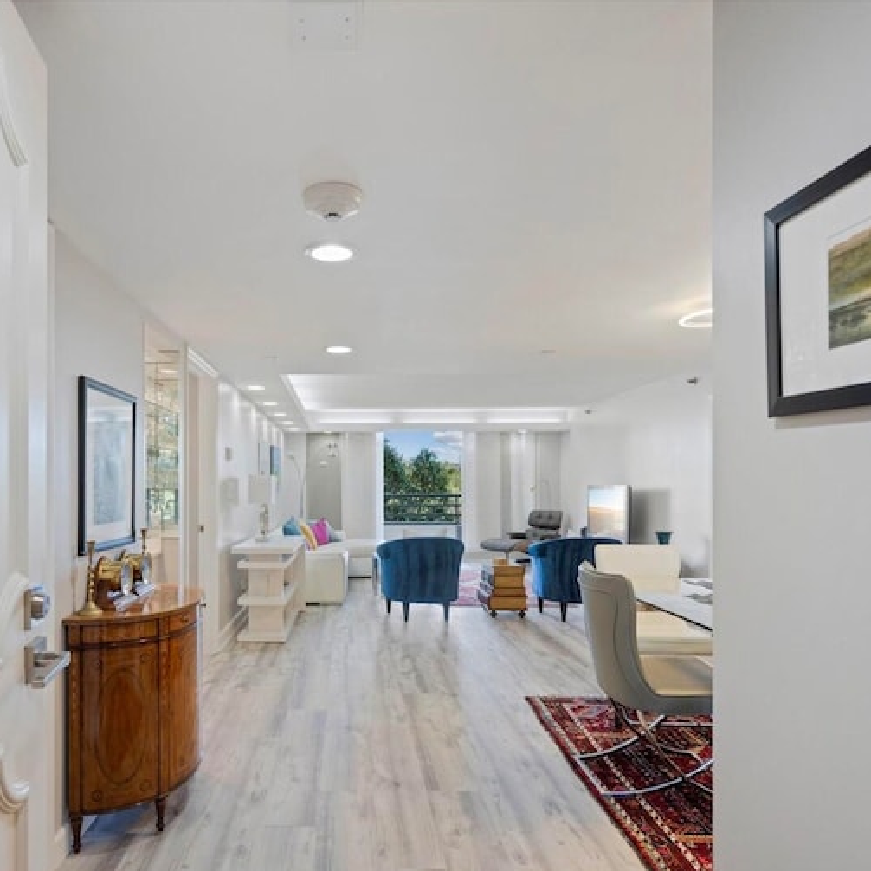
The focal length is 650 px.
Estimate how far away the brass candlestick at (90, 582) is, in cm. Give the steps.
Opposite edges: (94, 540), (83, 616)
Actual size ≈ 29.7 cm
Size in the image = √((94 − 83)² + (616 − 540)²) = 77 px
Depth = focal length × actual size / size in the image = 650 × 29.7 / 77 = 250.7 cm
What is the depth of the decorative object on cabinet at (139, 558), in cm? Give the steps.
Opposite edges: (142, 528), (150, 586)
Actual size ≈ 26.3 cm
Size in the image = √((150 − 142)² + (586 − 528)²) = 59 px
Depth = focal length × actual size / size in the image = 650 × 26.3 / 59 = 289.7 cm
